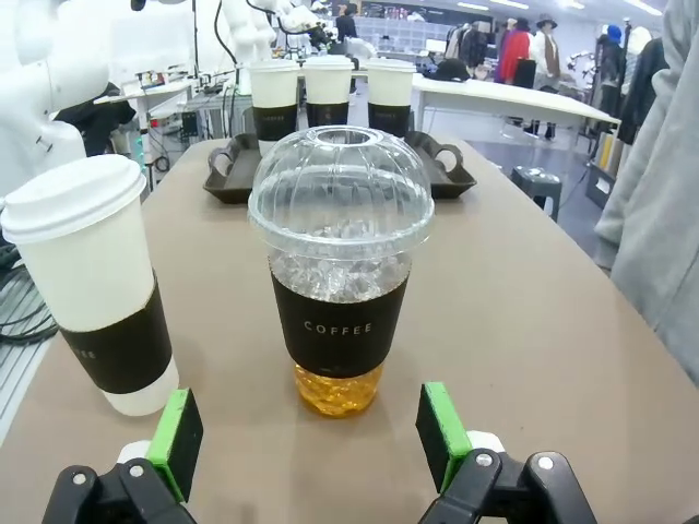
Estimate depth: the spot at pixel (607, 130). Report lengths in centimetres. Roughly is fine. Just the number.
279
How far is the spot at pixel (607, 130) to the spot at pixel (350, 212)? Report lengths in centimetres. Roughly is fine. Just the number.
366
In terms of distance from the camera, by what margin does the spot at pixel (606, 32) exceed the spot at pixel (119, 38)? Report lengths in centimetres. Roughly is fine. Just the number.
130
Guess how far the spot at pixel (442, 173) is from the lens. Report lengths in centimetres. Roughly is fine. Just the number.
63
